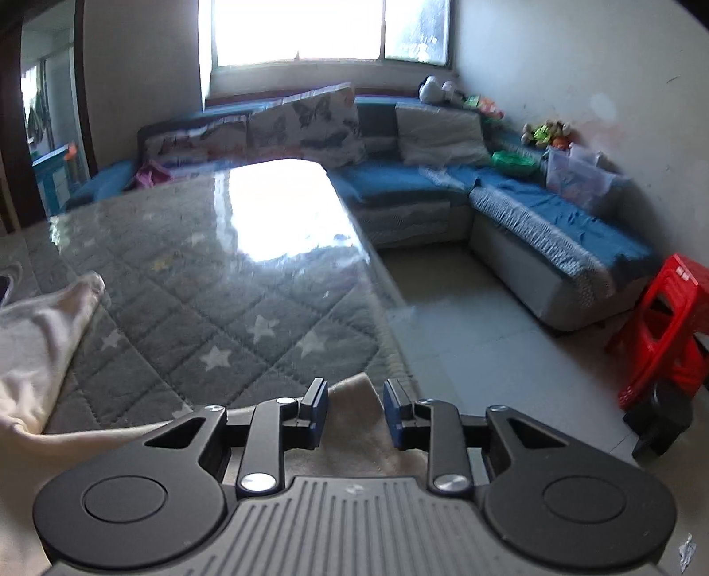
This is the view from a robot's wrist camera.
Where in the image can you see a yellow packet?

There isn't a yellow packet in this view.

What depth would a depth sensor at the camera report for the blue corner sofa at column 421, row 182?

4.9 ft

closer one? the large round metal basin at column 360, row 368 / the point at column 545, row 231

The camera can't see the large round metal basin from here.

